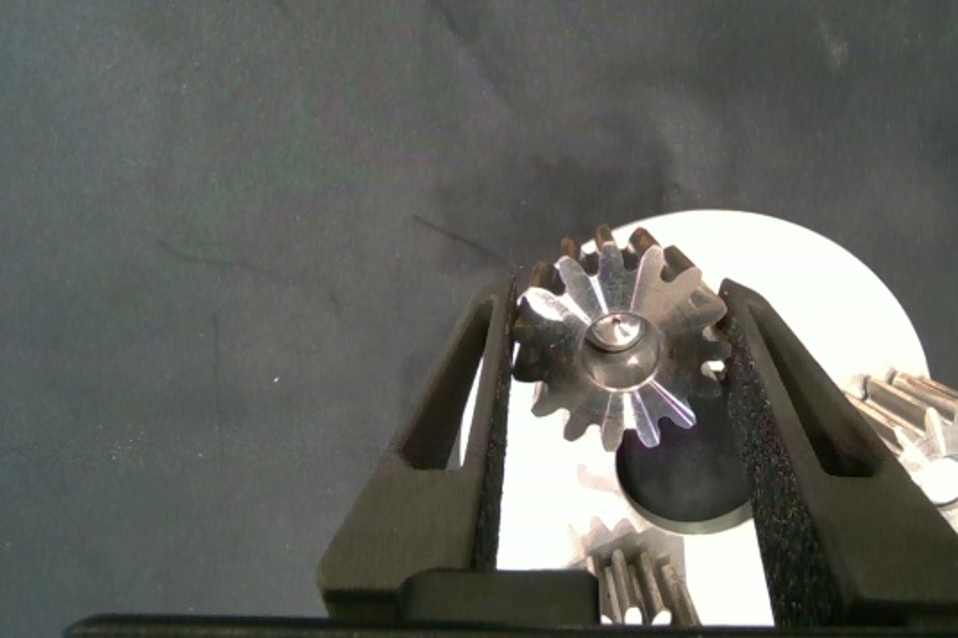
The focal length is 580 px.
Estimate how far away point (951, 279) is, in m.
0.170
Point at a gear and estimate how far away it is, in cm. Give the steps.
Location: (621, 313)
Edge pixels: (621, 251), (621, 440)
Apparent span = 440 − 251 = 189 px
Physical span ≈ 3.8 cm
Depth = focal length × physical span / apparent span = 580 × 3.8 / 189 = 11.7 cm
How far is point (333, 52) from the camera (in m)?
0.148
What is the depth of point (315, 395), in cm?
16.4
